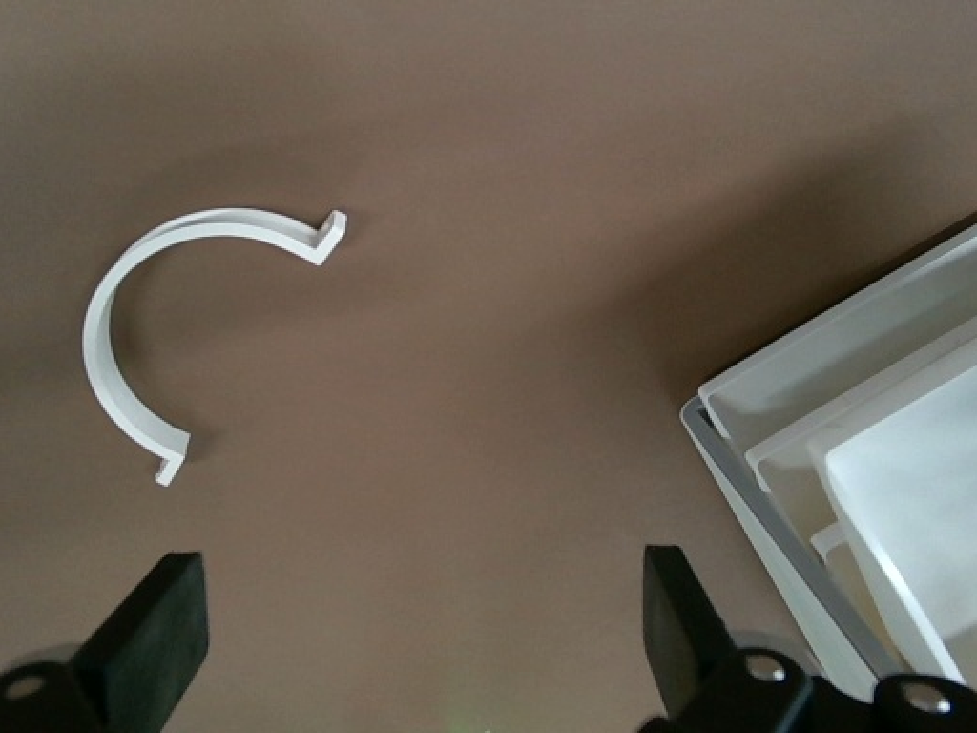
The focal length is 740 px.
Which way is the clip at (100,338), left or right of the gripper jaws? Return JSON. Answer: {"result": "left"}
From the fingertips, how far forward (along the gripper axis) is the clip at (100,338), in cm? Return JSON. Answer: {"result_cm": 24.8}
